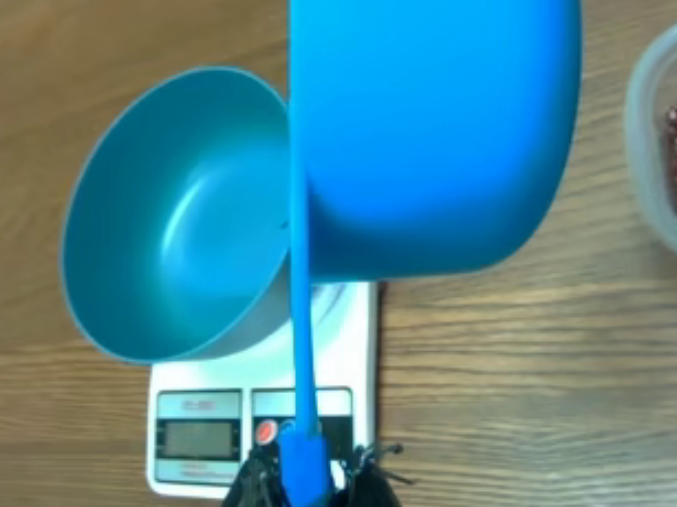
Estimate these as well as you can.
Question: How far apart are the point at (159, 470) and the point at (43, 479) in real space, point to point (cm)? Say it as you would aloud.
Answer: twelve centimetres

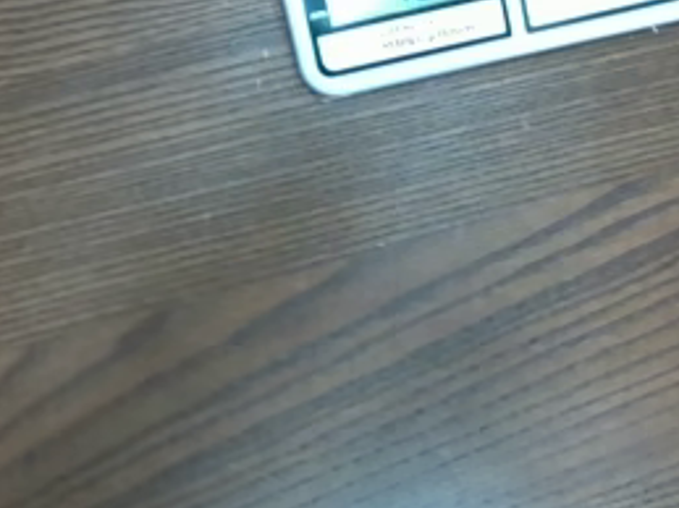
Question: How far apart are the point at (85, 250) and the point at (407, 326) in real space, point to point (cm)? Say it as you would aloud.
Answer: twelve centimetres

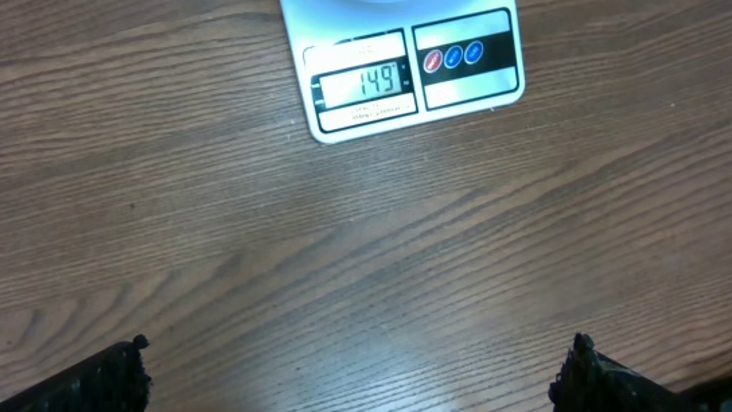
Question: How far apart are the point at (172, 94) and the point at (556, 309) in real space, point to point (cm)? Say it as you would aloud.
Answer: thirty-two centimetres

